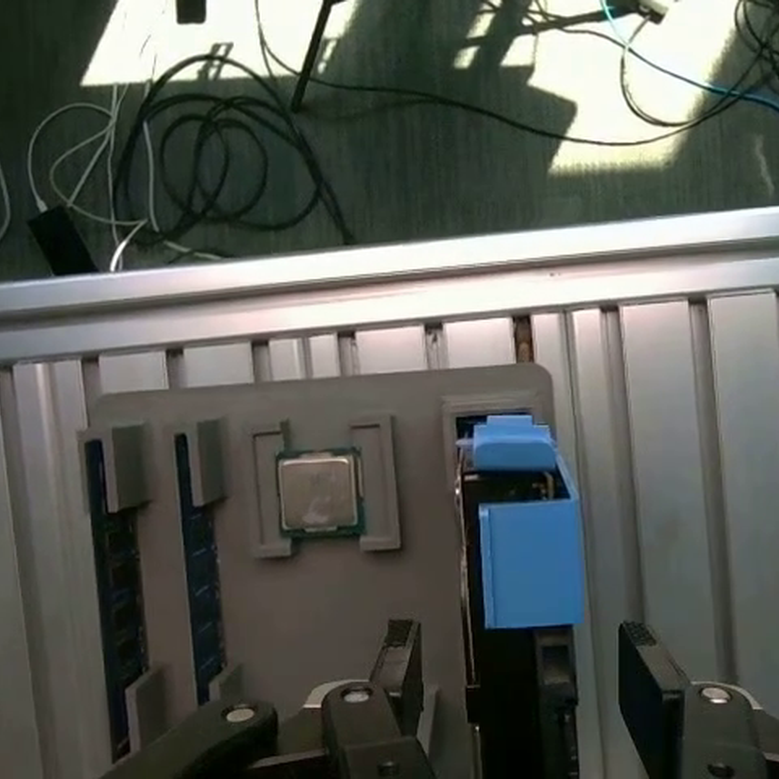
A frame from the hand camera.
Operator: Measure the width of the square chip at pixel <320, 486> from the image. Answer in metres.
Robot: 0.03
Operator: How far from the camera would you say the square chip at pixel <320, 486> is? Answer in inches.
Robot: 11
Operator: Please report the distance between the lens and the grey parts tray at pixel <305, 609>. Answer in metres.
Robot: 0.29
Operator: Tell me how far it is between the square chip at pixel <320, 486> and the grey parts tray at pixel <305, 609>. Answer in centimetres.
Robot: 6
